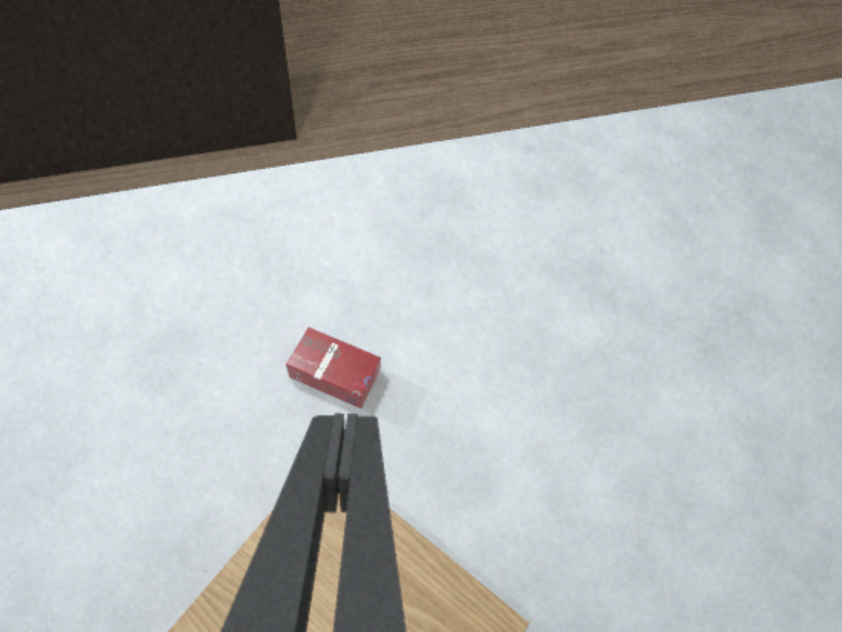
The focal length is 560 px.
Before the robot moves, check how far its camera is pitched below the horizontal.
approximately 60 degrees
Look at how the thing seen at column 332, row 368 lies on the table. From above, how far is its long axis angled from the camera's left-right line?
approximately 22 degrees
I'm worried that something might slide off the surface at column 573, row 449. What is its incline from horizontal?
approximately 0 degrees
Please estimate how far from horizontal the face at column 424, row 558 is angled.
approximately 0 degrees
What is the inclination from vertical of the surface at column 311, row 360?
approximately 90 degrees
